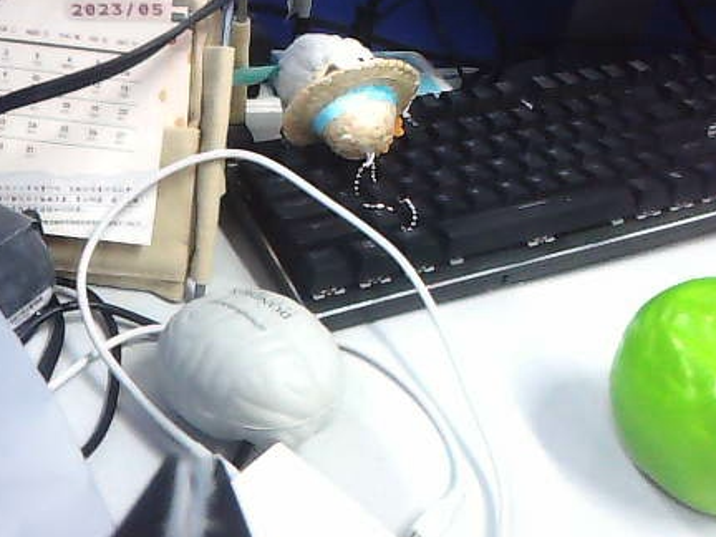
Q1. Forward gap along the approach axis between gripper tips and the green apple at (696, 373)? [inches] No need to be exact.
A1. 5in.

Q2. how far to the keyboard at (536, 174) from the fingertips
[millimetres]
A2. 346mm.

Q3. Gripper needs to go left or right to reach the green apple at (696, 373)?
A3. Right.

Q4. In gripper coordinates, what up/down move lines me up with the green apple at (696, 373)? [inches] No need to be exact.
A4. Down: 4in.

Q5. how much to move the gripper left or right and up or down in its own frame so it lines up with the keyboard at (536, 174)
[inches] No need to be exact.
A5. Right: 6in, down: 5in.

